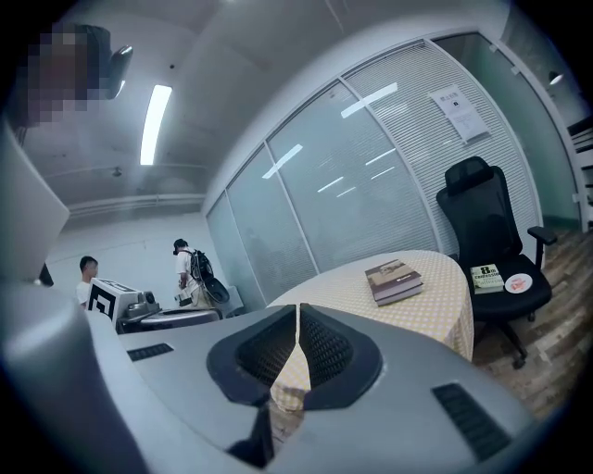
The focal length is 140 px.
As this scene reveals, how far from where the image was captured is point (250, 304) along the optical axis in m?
2.27

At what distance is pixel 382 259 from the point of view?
2.682 ft

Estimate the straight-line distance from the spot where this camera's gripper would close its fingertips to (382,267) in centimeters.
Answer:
59.2

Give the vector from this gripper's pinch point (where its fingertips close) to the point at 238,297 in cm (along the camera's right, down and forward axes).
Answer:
(-110.3, 111.8, 229.2)

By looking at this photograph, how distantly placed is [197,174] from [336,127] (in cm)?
311.3

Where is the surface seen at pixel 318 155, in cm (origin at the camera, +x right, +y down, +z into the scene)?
(19.4, -74.8, 120.5)

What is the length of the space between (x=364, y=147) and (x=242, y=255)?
2099 millimetres

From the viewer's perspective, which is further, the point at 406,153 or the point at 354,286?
the point at 406,153

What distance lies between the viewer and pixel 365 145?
0.96 meters

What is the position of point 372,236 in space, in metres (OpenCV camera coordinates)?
(0.607, 0.008, 1.065)

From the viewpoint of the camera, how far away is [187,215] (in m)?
2.63

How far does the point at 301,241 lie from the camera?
4.776 feet

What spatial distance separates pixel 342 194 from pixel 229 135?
2124 mm

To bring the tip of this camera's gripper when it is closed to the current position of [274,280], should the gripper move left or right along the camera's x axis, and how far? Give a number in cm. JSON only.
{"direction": "left", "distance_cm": 29.5}

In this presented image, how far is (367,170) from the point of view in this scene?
998mm

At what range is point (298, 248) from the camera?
148.9 centimetres

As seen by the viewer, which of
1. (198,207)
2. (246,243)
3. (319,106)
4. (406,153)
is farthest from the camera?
(198,207)

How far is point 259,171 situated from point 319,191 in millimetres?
872

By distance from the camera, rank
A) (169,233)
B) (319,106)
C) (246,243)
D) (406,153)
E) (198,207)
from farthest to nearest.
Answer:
(198,207) → (169,233) → (246,243) → (319,106) → (406,153)

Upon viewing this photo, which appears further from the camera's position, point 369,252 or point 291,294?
point 369,252

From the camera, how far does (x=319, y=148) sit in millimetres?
1184

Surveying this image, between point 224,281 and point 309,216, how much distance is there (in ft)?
7.84

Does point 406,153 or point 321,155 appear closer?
point 406,153

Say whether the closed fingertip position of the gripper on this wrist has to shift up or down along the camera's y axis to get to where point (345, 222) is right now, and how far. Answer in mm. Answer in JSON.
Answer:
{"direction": "up", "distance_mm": 165}

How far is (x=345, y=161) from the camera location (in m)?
1.08

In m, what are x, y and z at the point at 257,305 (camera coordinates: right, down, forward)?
(-0.677, 1.182, 2.155)

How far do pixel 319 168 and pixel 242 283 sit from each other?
2.16m
